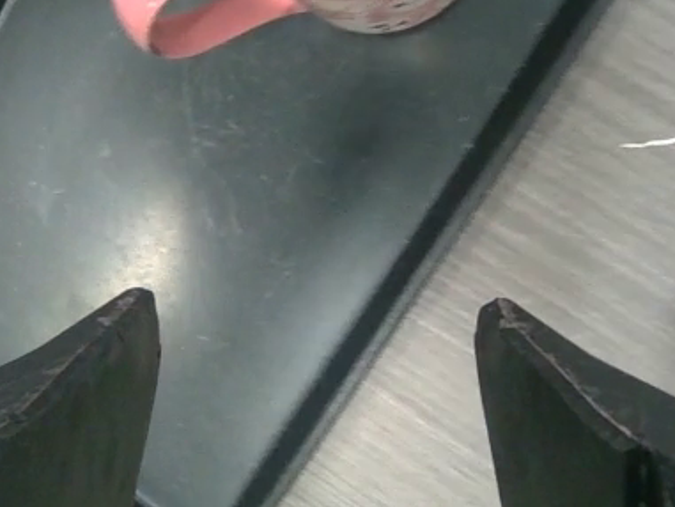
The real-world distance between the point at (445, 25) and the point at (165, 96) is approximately 12.5 cm.
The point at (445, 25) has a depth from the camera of 30.9 cm.
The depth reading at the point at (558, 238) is 31.1 cm.
